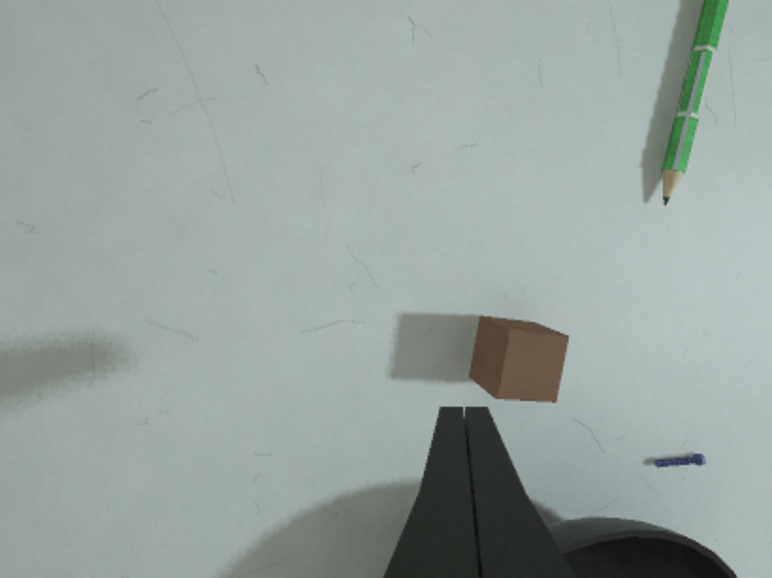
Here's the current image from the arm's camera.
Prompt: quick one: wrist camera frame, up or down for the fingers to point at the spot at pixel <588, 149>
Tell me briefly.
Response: I'd say up.

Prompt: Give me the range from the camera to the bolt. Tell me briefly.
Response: Its depth is about 25.1 centimeters.

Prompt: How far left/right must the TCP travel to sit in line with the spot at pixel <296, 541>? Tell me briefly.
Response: Just about 6.5 centimeters to the left.

